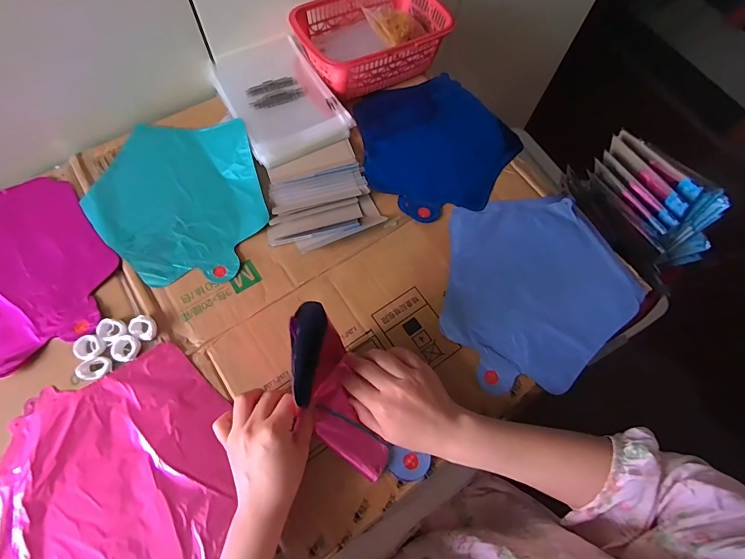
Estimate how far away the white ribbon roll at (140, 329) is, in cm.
42.5
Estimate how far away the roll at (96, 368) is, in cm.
40.5
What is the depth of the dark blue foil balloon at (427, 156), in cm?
56.5
